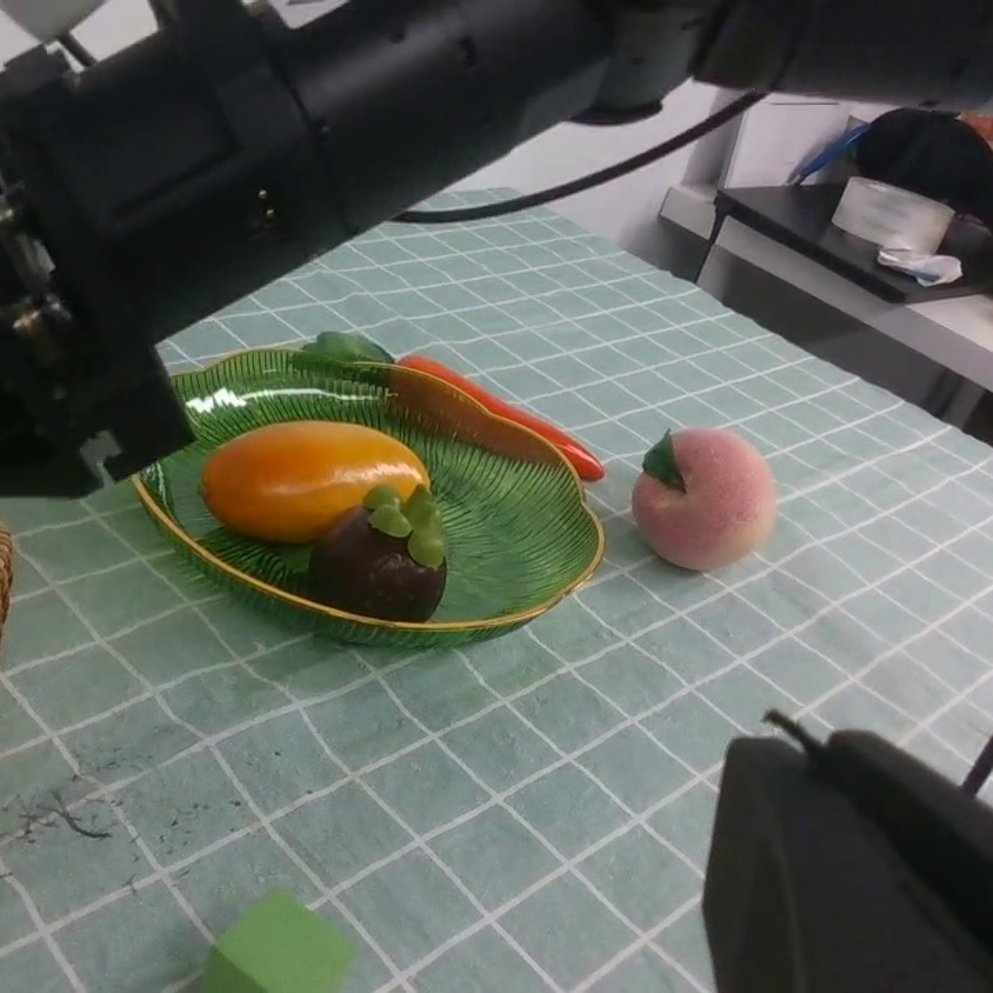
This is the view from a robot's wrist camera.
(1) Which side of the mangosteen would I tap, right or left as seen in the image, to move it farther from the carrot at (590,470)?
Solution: Right.
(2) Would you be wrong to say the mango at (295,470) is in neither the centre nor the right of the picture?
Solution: No.
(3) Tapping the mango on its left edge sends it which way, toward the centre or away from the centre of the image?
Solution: Toward the centre.
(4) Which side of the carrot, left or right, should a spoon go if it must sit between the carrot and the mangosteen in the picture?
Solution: Left.
